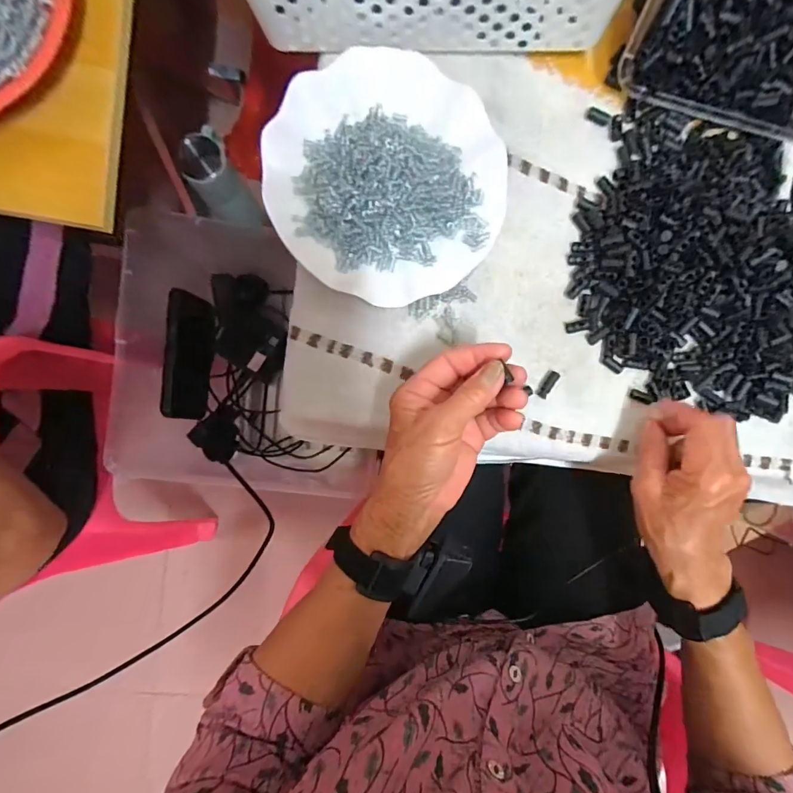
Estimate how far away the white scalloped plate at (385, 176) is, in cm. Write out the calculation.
Endpoints: (381, 46), (380, 308)
Real size ≈ 21.0 cm
Size in pixels = sqrt((381 - 380)^2 + (308 - 46)^2) = 262 px
Focal length ≈ 430 px
Distance from the camera = focal length * real size / size in pixels = 430 * 21.0 / 262 = 34.5 cm
